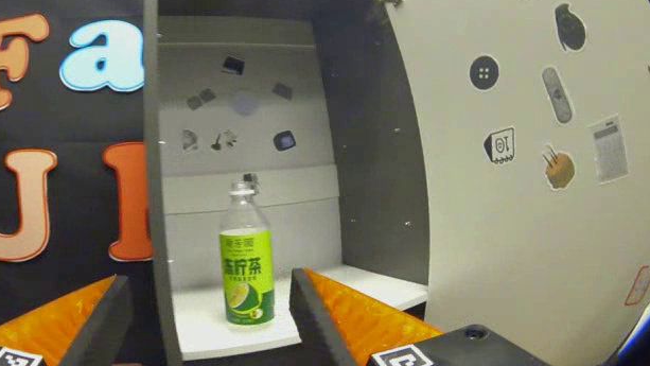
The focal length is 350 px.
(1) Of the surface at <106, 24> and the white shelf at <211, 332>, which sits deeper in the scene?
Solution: Farther: the surface at <106, 24>
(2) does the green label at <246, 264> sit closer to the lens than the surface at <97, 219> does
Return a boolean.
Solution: True
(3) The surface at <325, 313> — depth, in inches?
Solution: Roughly 5.1 inches.
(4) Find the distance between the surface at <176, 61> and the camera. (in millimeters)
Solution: The surface at <176, 61> sits about 603 millimeters away.
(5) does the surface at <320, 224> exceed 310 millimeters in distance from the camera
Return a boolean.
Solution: True
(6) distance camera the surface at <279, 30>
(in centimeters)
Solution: I'd estimate 71.5 centimeters.
